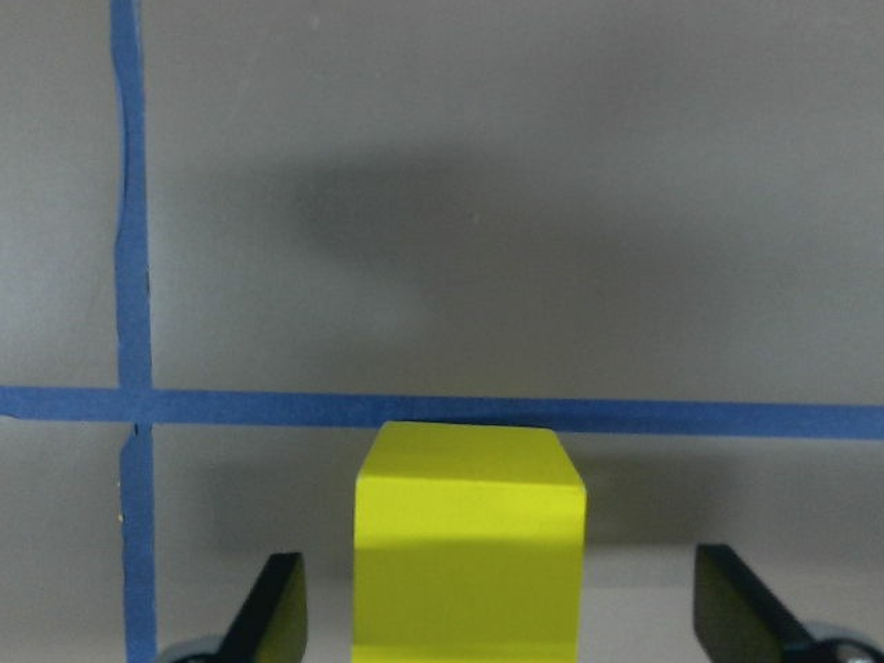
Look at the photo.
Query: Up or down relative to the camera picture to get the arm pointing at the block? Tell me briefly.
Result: Up in the wrist-cam view.
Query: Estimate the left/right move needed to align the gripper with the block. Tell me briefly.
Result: It comes to 0.7 cm left.
